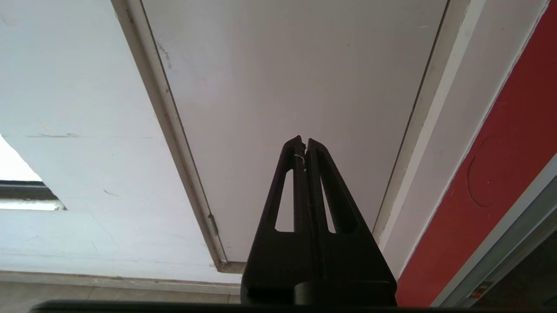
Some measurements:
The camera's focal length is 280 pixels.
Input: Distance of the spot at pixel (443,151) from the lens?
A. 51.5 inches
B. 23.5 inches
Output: B
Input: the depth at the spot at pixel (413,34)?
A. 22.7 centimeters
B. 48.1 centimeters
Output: B
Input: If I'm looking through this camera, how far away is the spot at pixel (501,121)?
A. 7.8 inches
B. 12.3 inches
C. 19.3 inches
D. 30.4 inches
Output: C
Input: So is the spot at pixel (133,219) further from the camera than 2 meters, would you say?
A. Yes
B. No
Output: B
